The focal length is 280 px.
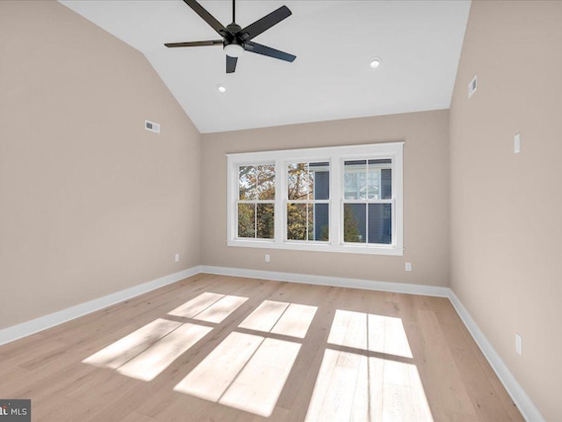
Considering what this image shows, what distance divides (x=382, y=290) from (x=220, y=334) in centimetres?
256

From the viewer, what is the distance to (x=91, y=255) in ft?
11.1

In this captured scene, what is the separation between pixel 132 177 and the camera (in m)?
3.92

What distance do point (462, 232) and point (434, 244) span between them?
0.77 metres

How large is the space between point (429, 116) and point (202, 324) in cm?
401

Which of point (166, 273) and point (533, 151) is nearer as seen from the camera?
point (533, 151)

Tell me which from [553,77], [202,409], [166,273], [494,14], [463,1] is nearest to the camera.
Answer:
[553,77]

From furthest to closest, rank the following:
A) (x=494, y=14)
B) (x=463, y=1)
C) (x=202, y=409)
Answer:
(x=463, y=1)
(x=494, y=14)
(x=202, y=409)

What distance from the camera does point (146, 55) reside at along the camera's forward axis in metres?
4.03

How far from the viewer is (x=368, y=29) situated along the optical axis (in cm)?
317

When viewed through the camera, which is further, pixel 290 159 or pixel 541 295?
pixel 290 159

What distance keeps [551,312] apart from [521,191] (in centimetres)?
76

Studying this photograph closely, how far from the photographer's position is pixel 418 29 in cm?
310

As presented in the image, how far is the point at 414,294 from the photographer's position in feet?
13.5

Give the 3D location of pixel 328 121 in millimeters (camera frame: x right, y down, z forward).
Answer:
(750, -1430, 4534)

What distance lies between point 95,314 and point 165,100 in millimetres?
3186

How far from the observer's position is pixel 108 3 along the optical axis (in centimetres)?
296

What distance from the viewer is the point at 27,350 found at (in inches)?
97.1

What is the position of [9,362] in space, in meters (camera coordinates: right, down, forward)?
(-2.20, 1.22, 2.28)

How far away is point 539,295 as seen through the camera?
1.60 m

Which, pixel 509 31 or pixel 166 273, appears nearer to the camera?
pixel 509 31

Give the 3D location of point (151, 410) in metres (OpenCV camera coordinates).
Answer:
(-0.80, 1.23, 1.75)

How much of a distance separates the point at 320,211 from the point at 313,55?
7.60 feet
